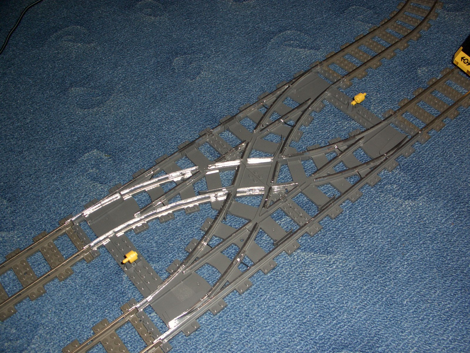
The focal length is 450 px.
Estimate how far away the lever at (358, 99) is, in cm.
56.1
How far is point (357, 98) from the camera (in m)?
0.556
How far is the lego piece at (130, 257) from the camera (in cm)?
44.3
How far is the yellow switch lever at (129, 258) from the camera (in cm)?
44.3
